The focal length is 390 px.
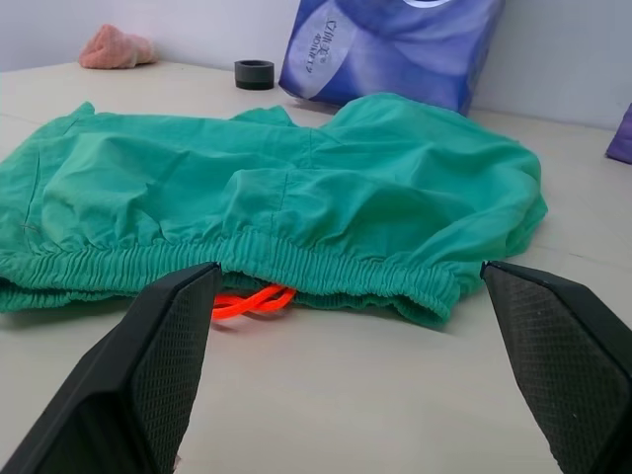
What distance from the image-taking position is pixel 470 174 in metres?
0.28

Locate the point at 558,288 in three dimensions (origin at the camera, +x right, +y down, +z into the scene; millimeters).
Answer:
(48, 10, 75)

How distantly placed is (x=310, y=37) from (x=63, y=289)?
1.385ft

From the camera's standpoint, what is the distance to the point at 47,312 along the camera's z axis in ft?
0.61

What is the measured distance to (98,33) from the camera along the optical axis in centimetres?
64.4

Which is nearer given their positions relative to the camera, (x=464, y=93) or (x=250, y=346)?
(x=250, y=346)

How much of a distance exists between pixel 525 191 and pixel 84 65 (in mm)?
713

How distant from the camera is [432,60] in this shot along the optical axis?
424 mm

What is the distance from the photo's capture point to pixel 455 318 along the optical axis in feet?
0.67

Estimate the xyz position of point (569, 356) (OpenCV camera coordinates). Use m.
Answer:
(0.046, 0.021, 0.068)

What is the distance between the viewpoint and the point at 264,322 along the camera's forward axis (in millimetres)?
191

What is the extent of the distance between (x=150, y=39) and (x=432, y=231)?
72.1 cm

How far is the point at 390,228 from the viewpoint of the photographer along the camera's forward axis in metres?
0.21

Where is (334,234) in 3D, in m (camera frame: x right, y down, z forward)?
(0.012, -0.001, 0.200)

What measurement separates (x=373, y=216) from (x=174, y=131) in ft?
0.62

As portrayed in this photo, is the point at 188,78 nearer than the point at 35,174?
No

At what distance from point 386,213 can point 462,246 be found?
43mm

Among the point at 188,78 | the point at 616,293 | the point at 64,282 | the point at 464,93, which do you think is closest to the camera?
the point at 64,282

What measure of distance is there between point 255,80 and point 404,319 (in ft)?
1.65

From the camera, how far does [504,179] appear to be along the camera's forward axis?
268 millimetres

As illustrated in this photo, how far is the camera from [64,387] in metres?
0.06

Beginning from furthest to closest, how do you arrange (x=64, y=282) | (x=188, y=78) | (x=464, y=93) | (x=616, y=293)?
(x=188, y=78) → (x=464, y=93) → (x=616, y=293) → (x=64, y=282)

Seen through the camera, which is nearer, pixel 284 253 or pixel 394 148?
pixel 284 253
